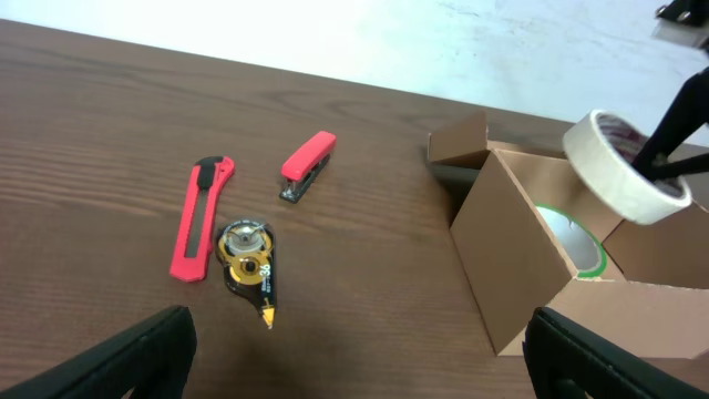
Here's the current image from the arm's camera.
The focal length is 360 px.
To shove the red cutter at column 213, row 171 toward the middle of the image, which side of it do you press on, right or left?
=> left
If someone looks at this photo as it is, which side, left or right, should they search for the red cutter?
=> left
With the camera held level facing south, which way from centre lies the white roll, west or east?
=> west
